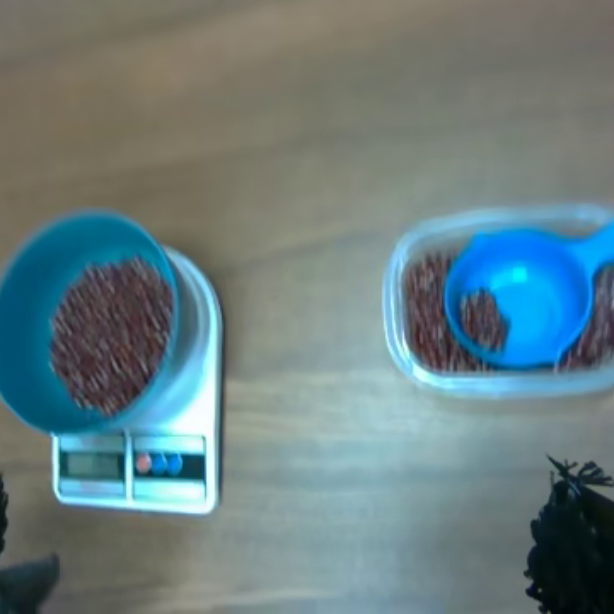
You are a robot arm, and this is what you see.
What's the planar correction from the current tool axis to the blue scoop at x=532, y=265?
Right by 0.173 meters, then down by 0.061 meters.

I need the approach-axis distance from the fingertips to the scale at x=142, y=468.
~0.289 meters.

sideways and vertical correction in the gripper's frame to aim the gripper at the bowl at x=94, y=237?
Left by 0.151 meters, then down by 0.066 meters.

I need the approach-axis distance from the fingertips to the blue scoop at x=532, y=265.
~0.284 meters.

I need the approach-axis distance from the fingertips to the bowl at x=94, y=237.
~0.359 meters.

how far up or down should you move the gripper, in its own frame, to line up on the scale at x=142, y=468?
Down by 0.243 meters.

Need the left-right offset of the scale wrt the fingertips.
Left by 0.114 meters.

